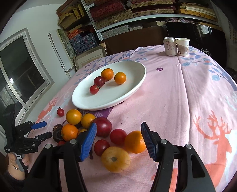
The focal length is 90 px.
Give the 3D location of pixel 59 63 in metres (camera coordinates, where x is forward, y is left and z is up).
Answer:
(1.158, 0.978, 0.605)

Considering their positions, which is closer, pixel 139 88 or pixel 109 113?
pixel 109 113

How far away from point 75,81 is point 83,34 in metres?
1.30

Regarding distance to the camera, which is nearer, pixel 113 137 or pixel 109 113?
pixel 113 137

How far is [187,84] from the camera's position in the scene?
0.624ft

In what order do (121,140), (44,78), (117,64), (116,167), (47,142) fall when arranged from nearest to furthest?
(116,167) < (121,140) < (47,142) < (117,64) < (44,78)

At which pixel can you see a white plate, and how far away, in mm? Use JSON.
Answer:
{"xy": [82, 100], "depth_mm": 279}

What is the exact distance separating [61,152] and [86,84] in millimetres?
324

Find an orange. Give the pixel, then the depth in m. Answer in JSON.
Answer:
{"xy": [134, 141], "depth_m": 0.120}

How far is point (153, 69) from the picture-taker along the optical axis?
296 mm

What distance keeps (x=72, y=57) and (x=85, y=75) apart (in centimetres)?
125.1

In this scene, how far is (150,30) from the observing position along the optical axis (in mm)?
817

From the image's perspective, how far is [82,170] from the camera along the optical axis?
12.7 centimetres

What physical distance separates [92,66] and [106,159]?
0.60m

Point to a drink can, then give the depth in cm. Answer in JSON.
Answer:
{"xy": [169, 45], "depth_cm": 31.1}

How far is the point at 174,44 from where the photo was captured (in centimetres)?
29.9

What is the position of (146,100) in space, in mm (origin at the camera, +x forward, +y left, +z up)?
(208, -64, 1)

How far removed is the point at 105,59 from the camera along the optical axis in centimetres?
59.8

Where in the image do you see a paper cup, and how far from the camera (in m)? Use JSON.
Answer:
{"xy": [182, 47], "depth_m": 0.280}

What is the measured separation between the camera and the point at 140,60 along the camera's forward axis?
391 millimetres

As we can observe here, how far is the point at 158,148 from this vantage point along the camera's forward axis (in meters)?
0.07
